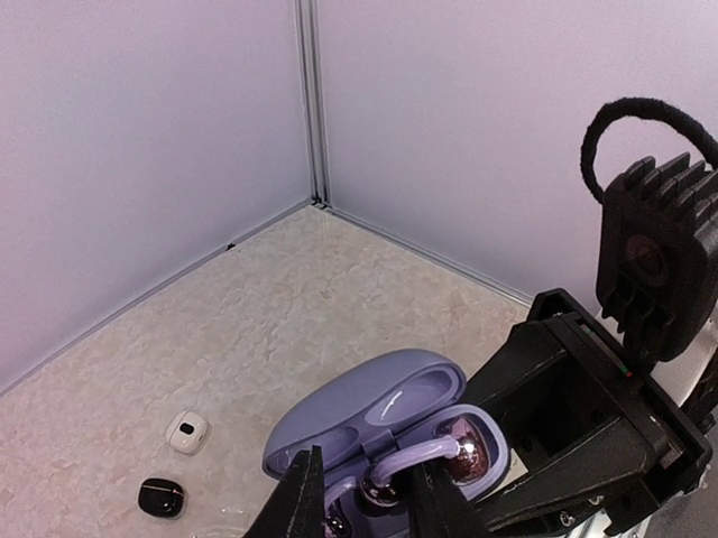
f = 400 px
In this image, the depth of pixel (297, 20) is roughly 66.1 cm.
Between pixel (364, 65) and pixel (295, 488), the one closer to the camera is pixel (295, 488).
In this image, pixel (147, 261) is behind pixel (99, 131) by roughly 16.0 cm.
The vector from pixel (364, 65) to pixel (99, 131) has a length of 46.8 cm.
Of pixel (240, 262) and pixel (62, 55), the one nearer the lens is pixel (62, 55).
